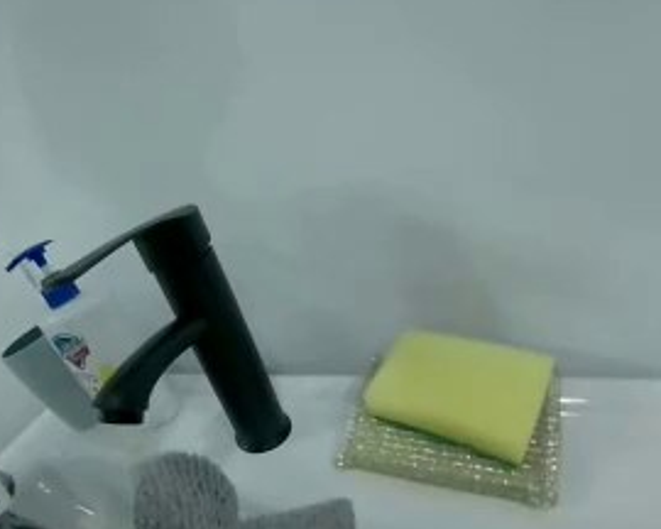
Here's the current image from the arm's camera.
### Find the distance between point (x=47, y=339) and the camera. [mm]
About 258 mm from the camera.

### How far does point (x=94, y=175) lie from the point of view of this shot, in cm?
Roughly 31.8 cm from the viewpoint.

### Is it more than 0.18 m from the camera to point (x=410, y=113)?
Yep.

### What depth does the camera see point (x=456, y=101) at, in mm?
Roughly 220 mm from the viewpoint.

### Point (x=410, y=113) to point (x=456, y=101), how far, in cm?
Around 2.7 cm.

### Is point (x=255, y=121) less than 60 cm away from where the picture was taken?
Yep.

